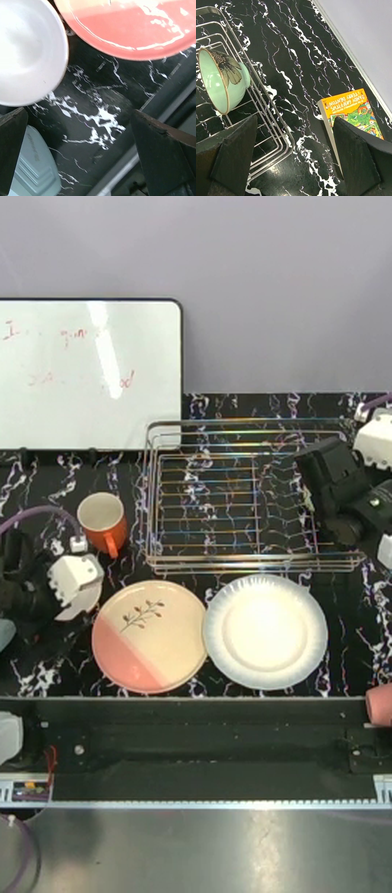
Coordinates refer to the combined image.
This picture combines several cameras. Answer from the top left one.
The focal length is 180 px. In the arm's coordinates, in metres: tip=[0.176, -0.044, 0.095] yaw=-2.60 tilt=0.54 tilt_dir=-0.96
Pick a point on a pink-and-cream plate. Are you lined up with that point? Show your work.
Pink-and-cream plate: pixel (140, 19)
Where the gripper would land: (83, 82)
Gap right in the picture ≈ 0.064 m
Gap up in the picture ≈ 0.077 m
Picture right, in the arm's axes = (cos(yaw), sin(yaw)) = (cos(-2.60), sin(-2.60)) = (-0.857, -0.516)
Picture up, in the arm's axes = (-sin(yaw), cos(yaw)) = (0.516, -0.857)
Move = gap right × picture right + gap up × picture up = 0.064 × (-0.857, -0.516) + 0.077 × (0.516, -0.857) = (-0.015, -0.099) m
New position = tip + move = (0.176, -0.044) + (-0.015, -0.099) = (0.161, -0.143) m
Distance to move = √((-0.015)² + (-0.099)²) = 0.100 m
Lined up (within 0.02 m)? 0.100 ≥ 0.02, so no
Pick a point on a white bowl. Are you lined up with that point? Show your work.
White bowl: pixel (4, 42)
Where the gripper would land: (83, 82)
Gap right in the picture ≈ -0.091 m
Gap up in the picture ≈ 0.051 m
Picture right, in the arm's axes = (cos(yaw), sin(yaw)) = (cos(-2.60), sin(-2.60)) = (-0.857, -0.516)
Picture up, in the arm's axes = (-sin(yaw), cos(yaw)) = (0.516, -0.857)
Move = gap right × picture right + gap up × picture up = -0.091 × (-0.857, -0.516) + 0.051 × (0.516, -0.857) = (0.104, 0.003) m
New position = tip + move = (0.176, -0.044) + (0.104, 0.003) = (0.280, -0.041) m
Distance to move = √(0.104² + 0.003²) = 0.104 m
Lined up (within 0.02 m)? 0.104 ≥ 0.02, so no
